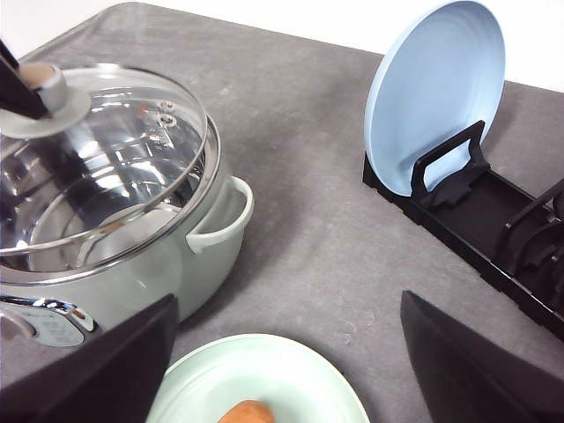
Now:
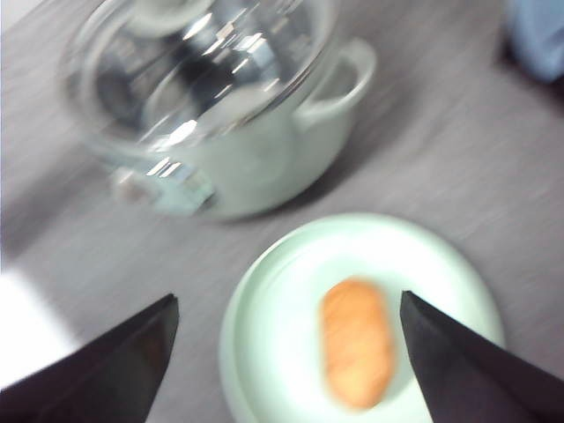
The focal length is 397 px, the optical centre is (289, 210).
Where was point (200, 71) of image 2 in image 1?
[88, 196]
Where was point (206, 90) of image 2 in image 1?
[95, 214]
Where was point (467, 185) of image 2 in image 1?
[343, 295]
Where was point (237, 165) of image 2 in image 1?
[122, 297]
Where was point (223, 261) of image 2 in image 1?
hidden
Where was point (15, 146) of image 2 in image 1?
out of view
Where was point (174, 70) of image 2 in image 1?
[60, 196]
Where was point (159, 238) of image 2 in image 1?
hidden
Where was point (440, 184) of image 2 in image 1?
[320, 296]
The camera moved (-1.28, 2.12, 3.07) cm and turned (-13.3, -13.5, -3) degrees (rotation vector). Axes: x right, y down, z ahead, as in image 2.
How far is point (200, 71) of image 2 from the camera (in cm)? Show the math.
Same point in image 1: (88, 196)
Lens distortion: small
Corrected for the turn = (88, 196) rotated by (13.3, 13.5, 3) degrees = (193, 98)
Disparity in y = 98 − 71 = 27 px
Pixels from centre = 98 − 210 = -112 px
Depth = (focal length × move down − pixels from centre × move ahead) / disparity = (397 × 2.12 − (-112) × 3.07) / 27 = (841.64 − (-343.84)) / 27 = 1185.48 / 27 = 43.9 cm
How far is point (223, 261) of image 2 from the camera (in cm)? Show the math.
Same point in image 1: hidden, so can't triangulate
Depth ≈ 38.1 cm
